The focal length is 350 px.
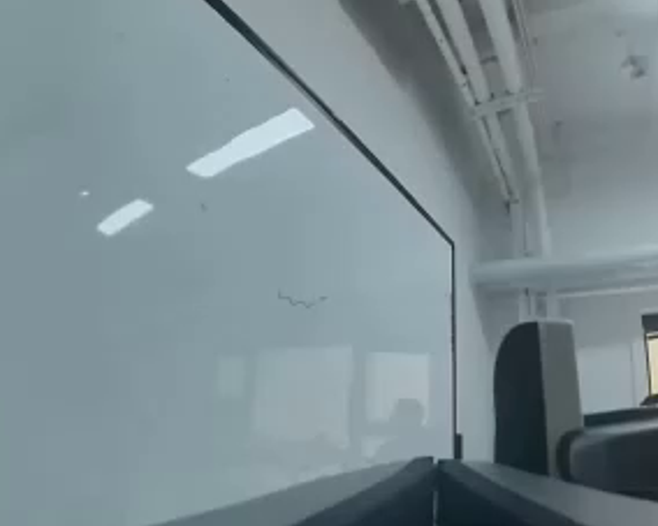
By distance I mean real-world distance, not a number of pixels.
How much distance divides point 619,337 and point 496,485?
2.69 metres

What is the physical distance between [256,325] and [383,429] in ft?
1.11

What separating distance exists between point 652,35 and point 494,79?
3.992 ft

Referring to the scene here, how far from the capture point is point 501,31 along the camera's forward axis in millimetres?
1308

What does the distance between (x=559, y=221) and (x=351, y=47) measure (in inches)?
75.82

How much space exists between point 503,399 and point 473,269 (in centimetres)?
221.5

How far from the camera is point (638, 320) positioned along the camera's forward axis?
181.0cm

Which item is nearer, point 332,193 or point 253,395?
point 253,395

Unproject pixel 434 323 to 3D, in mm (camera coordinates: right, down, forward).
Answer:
(263, 154, 853)

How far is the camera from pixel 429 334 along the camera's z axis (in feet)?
2.69

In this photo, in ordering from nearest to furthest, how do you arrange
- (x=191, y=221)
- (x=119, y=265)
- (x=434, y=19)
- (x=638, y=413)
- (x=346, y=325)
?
1. (x=638, y=413)
2. (x=119, y=265)
3. (x=191, y=221)
4. (x=346, y=325)
5. (x=434, y=19)

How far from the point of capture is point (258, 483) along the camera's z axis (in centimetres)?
37.5

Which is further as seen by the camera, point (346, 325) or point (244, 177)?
point (346, 325)

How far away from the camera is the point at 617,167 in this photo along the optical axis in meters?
2.05

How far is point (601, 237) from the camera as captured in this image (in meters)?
1.98

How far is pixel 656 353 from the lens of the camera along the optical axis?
5.591 ft

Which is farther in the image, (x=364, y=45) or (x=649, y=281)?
(x=649, y=281)

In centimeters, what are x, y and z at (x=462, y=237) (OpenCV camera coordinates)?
(83.2, -17.2, 210.5)

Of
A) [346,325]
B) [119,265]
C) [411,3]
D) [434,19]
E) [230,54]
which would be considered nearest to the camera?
[119,265]

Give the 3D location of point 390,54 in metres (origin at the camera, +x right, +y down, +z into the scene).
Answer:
(0.250, -1.024, 1.578)

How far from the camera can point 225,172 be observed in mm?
423

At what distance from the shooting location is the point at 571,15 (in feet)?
5.04

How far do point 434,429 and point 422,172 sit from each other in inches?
51.53
